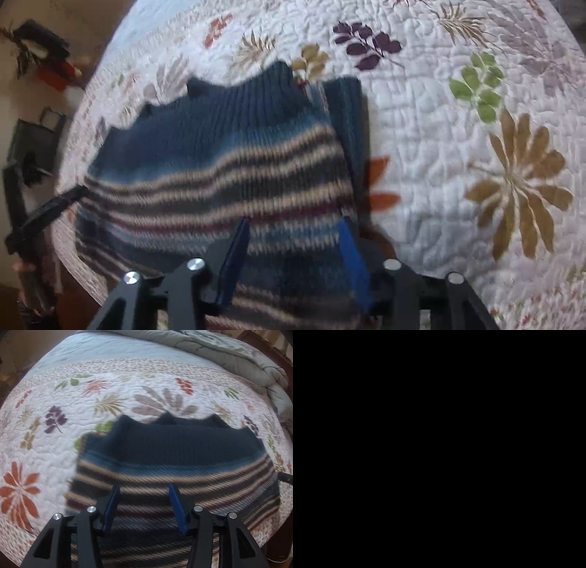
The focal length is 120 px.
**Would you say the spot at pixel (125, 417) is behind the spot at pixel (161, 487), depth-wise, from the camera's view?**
Yes.

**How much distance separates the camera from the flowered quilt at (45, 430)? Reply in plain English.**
It's 209 mm away.

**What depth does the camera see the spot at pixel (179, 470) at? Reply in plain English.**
It's 176 mm away.

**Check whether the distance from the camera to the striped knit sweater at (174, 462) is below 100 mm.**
No.

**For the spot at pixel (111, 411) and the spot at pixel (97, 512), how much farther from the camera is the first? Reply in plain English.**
Around 184 mm deeper.

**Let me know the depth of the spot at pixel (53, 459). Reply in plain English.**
Roughly 185 mm from the viewpoint.

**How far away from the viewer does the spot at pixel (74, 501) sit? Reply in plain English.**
I'd estimate 132 mm.

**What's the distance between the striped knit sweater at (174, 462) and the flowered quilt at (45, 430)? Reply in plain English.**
~286 mm

